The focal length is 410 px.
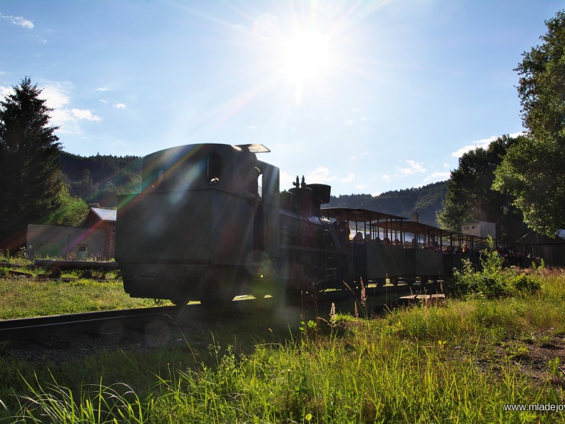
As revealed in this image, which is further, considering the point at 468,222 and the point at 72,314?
the point at 468,222

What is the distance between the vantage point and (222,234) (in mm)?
7233

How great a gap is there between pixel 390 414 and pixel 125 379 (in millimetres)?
2569

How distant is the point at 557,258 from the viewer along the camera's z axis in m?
39.1

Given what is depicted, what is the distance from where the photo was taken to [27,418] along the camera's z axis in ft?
9.87

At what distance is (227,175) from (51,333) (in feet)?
12.8

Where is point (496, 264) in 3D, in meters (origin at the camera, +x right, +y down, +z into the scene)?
(5.31, 1.31, 10.15)

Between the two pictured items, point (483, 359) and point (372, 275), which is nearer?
point (483, 359)

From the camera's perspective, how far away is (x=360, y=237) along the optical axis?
16.0 metres

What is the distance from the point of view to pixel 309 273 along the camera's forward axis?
35.3 ft

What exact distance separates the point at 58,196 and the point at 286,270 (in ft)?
119

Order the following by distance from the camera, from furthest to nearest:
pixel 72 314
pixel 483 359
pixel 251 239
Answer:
pixel 251 239 → pixel 72 314 → pixel 483 359

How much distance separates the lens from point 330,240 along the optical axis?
1253 cm

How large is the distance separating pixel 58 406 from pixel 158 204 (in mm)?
5008

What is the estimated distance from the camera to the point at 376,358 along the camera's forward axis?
4.17m

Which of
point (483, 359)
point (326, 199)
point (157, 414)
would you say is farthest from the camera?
point (326, 199)

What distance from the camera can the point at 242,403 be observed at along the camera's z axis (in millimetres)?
2962

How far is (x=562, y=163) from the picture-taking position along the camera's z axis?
2382 cm

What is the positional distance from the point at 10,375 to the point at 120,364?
1017 mm

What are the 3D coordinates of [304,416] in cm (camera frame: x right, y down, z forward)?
(15, 139, 277)

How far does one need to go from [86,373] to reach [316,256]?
7949 millimetres

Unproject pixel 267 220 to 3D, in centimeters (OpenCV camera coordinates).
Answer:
(-31, 18, 846)
